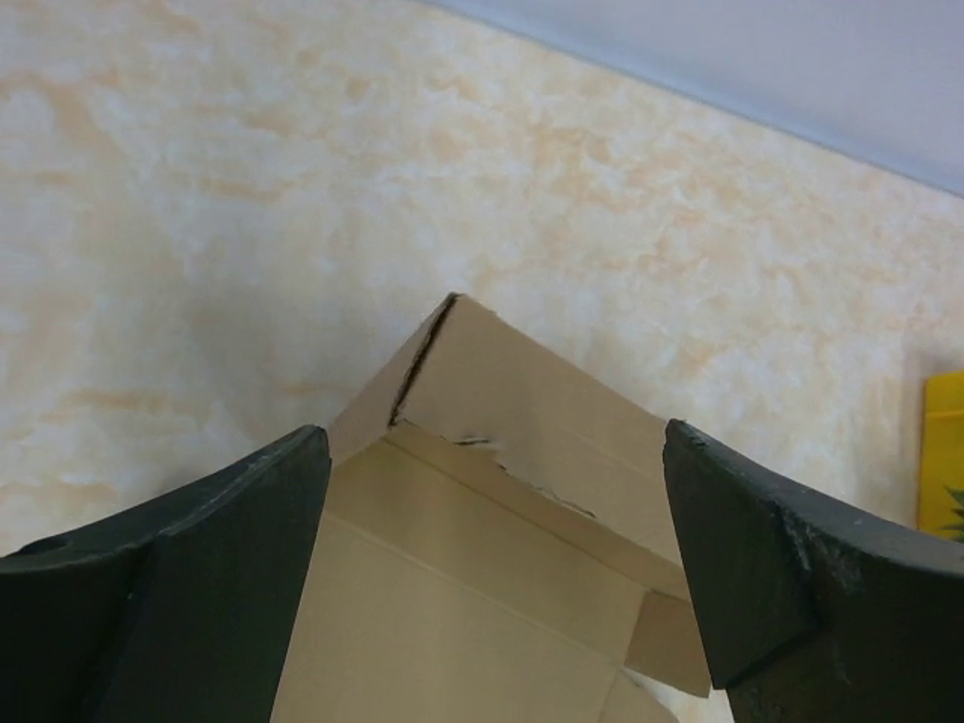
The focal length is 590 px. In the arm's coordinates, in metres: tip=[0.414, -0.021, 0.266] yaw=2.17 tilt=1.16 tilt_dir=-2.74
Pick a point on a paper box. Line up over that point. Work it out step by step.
Paper box: at (497, 558)
Where the gripper would land: (343, 481)
Offset right in the image: about 0.106 m
Offset up in the image: about -0.048 m
Image right, in the arm's axes = (cos(yaw), sin(yaw)) = (cos(2.17), sin(2.17)) = (-0.564, 0.826)
Image up, in the arm's axes = (-sin(yaw), cos(yaw)) = (-0.826, -0.564)
Move = offset right * image right + offset up * image up = 0.106 * (-0.564, 0.826) + (-0.048) * (-0.826, -0.564) = (-0.020, 0.115) m
Goal = tip + move = (0.414, -0.021) + (-0.020, 0.115) = (0.394, 0.094) m
Distance to move = sqrt((-0.020)^2 + 0.115^2) = 0.117 m
Lined up before the move (within 0.02 m)? 0.117 >= 0.02, so no
